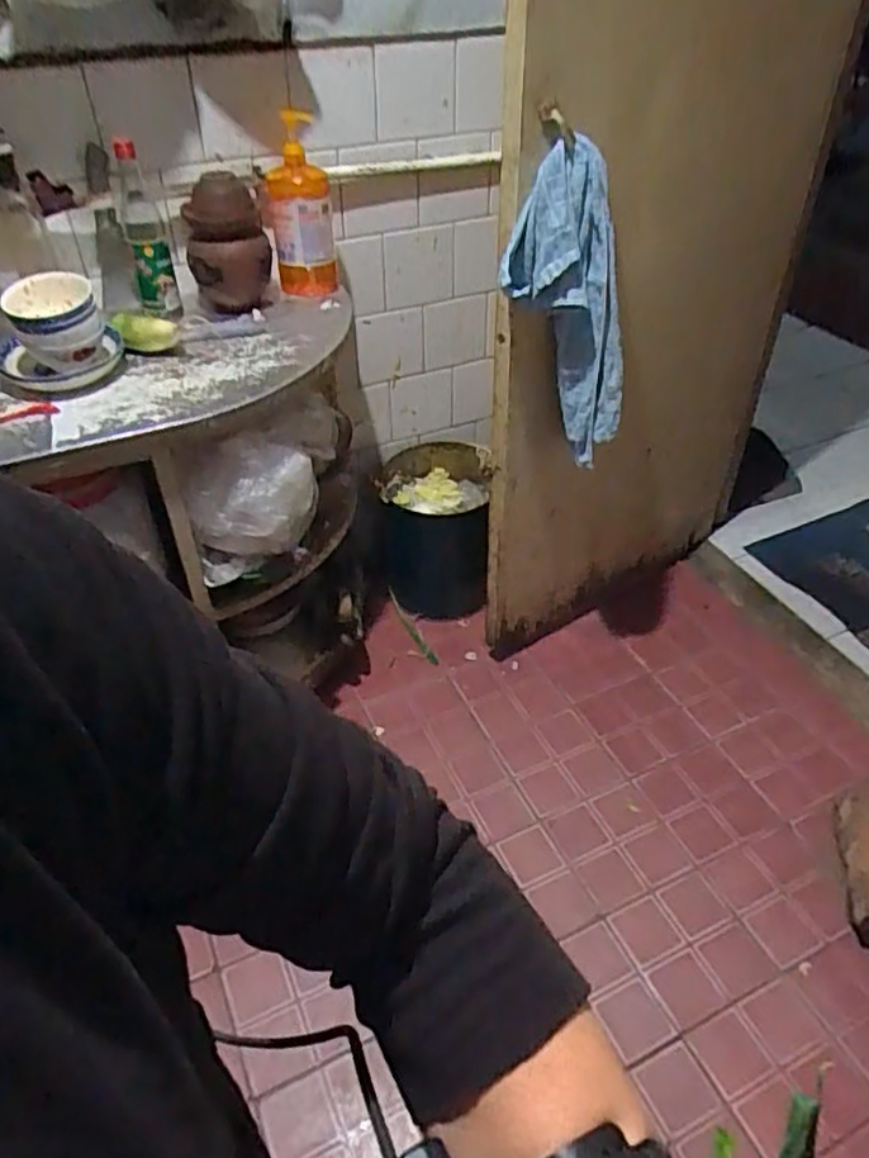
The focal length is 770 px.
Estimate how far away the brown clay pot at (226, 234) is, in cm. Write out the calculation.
Endpoints: (218, 171), (237, 314)
Actual size ≈ 24.0 cm
Apparent size = √((237 − 218)² + (314 − 171)²) = 144 px
Depth = focal length × actual size ÷ apparent size = 770 × 24.0 ÷ 144 = 128.3 cm
